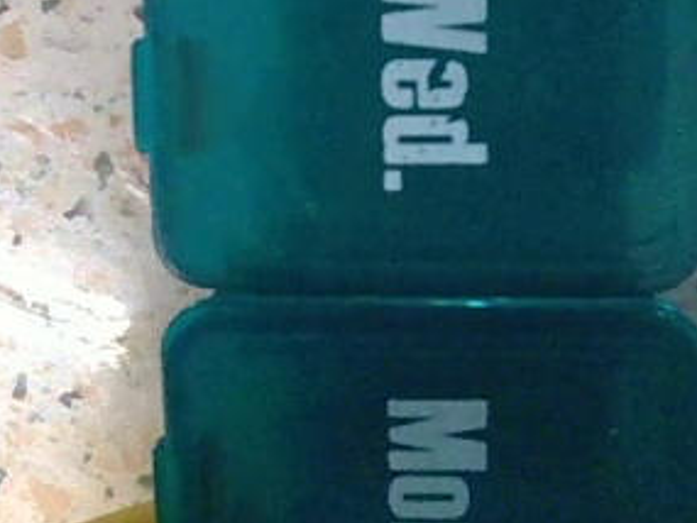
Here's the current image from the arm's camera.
Not the pixel distance, the real one: how far is pixel (133, 406) from pixel (116, 123) (centimeters)? Just the number.
2.8
i need the depth for pixel (453, 289)
(in centimeters) Just the number.
6.9
How far does pixel (189, 160) lie from the point of view of this shot (centimeters)? Just the number.
6.9
Does pixel (478, 419) or pixel (116, 123) sit farther from the camera?
pixel (116, 123)
Give the depth of pixel (509, 23) relative to the camera. (in centimeters) Just the number.
6.4
At what distance from the camera does pixel (172, 458) appear (centimeters)? Just the number.
7.3
Looking at this photo, what's the depth of pixel (133, 406) (centimeters)? Just the number.
9.6
